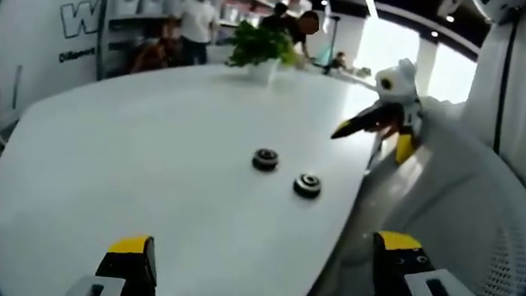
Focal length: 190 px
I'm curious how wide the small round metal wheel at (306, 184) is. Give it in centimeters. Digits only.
4.1
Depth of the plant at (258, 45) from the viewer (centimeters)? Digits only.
79.0
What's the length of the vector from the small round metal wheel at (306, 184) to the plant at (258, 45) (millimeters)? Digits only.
736
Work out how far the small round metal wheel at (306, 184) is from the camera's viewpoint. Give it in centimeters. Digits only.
27.5
